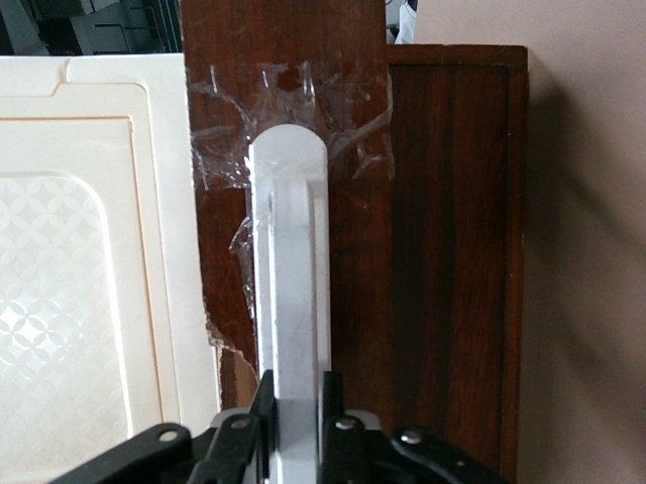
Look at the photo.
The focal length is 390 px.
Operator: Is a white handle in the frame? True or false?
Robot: true
